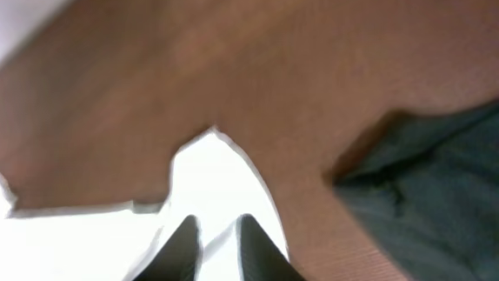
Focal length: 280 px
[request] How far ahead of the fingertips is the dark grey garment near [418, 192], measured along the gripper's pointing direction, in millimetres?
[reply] Around 98 millimetres forward.
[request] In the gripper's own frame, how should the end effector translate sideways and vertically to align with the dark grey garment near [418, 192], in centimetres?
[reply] Move 14.9 centimetres to the right and 6.2 centimetres down.
